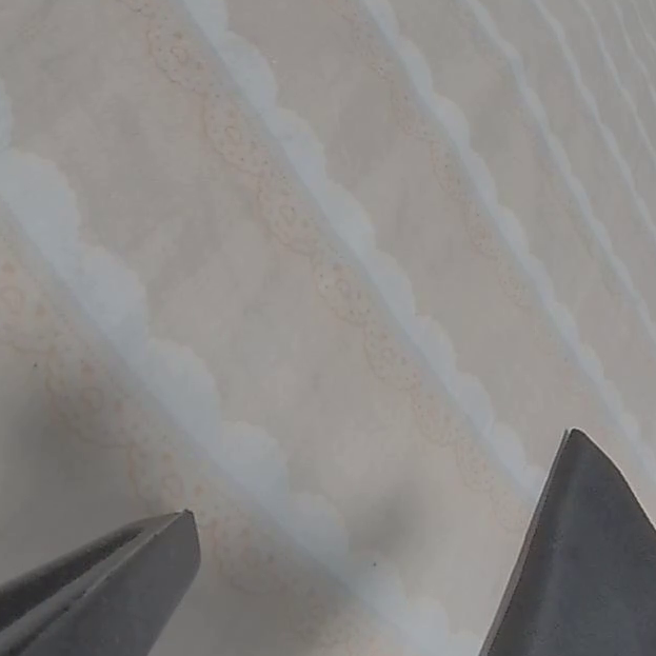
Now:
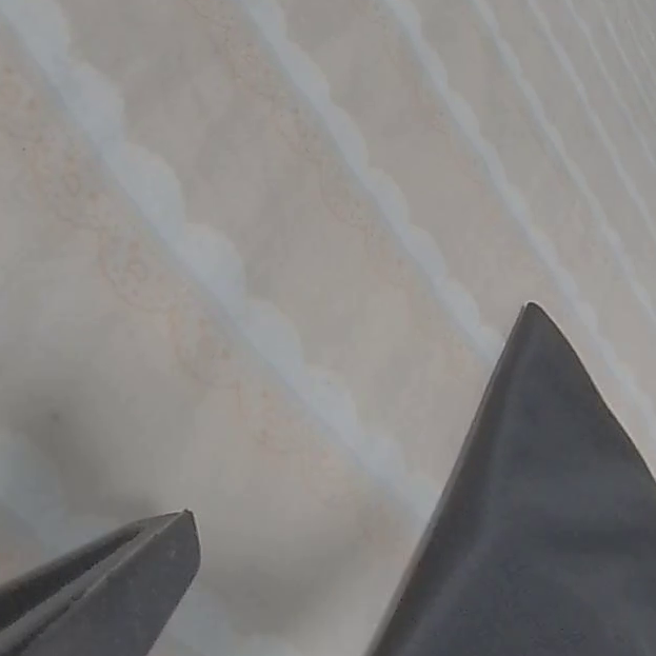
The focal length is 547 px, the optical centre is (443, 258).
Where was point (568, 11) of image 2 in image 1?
[612, 85]
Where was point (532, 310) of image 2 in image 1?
[575, 436]
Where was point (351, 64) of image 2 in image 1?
[396, 197]
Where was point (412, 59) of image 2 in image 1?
[459, 178]
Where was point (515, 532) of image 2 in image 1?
out of view
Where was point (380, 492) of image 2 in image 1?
out of view
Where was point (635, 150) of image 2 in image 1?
out of view
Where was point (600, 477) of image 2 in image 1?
[638, 601]
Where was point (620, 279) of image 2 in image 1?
out of view
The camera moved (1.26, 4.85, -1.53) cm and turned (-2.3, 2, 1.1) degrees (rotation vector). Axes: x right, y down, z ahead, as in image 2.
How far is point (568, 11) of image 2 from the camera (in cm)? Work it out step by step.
Same point in image 1: (612, 85)
Lens distortion: too large to triangulate
Depth ~ 41.2 cm
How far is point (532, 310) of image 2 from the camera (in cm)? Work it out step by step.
Same point in image 1: (575, 436)
Lens distortion: too large to triangulate
Depth ~ 25.8 cm
